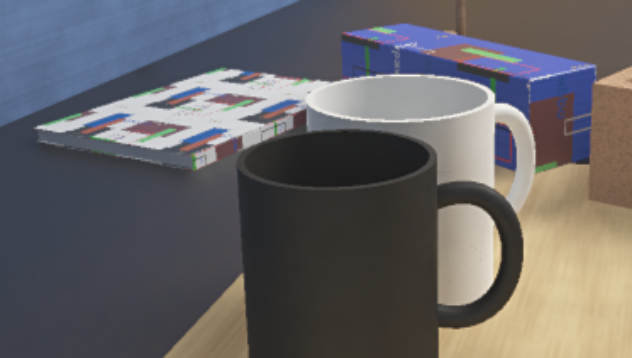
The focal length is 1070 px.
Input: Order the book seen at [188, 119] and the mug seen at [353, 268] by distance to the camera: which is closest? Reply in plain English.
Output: Should be the mug.
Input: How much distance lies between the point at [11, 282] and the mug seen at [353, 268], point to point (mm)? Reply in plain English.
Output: I get 240 mm.
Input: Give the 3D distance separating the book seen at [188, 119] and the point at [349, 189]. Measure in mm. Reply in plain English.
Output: Around 443 mm.
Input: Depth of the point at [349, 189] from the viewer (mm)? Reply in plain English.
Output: It's 403 mm away.
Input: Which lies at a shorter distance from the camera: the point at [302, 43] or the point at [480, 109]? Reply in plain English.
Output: The point at [480, 109] is the nearer one.
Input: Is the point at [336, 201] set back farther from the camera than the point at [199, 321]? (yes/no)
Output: no
